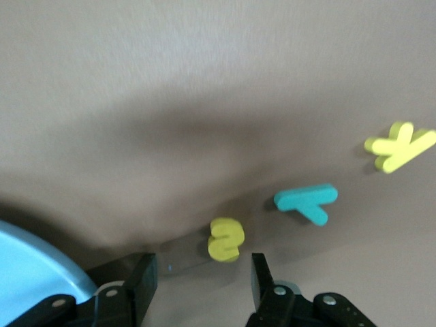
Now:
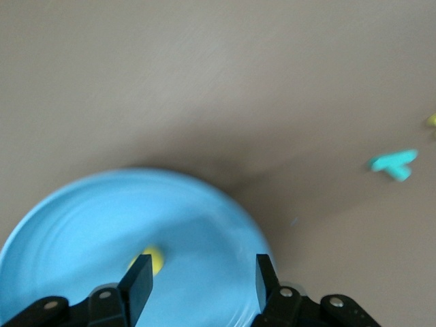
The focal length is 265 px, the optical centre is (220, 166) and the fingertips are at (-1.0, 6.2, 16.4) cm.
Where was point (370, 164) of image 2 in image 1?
[275, 202]
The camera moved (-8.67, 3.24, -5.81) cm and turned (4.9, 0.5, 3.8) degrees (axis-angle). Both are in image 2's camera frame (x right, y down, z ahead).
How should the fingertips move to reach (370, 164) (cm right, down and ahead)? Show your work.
Same point in image 1: (275, 202)
Lens distortion: small
Corrected for the turn = (275, 202) rotated by (-4.9, -0.5, -3.8) degrees = (276, 222)
Parallax in x = 276 − 370 = -94 px
Pixels from centre = 276 − 220 = 56 px
Depth = (focal length × move right − pixels from centre × move ahead) ÷ parallax = (265 × (-8.67) − 56 × (-5.81)) ÷ (-94) = (-2297.55 − (-325.36)) ÷ (-94) = -1972.19 ÷ (-94) = 21.0 cm
Right of the camera ≈ 12.0 cm
Down from the camera ≈ -0.1 cm
Offset = (right, down, depth) − fingertips = (12.0, -0.1, 21.0) − (-1.0, 6.2, 16.4) = (13.0, -6.3, 4.6) cm
Would closing now pinch that exact spot? no
